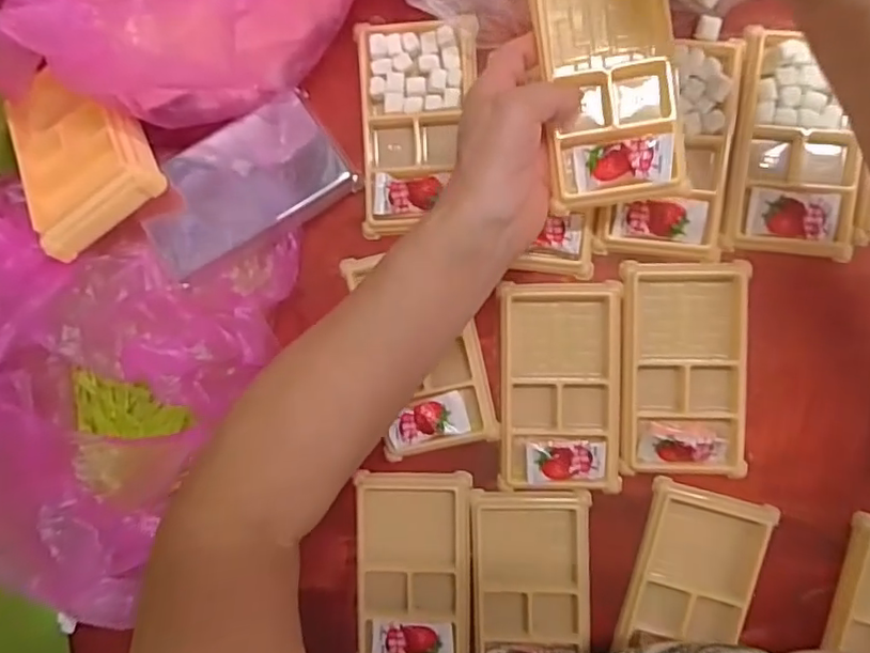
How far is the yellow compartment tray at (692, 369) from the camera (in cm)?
40.1
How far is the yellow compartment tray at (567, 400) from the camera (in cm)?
41.0
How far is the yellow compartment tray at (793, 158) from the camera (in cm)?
38.7
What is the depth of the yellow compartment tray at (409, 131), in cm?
40.9
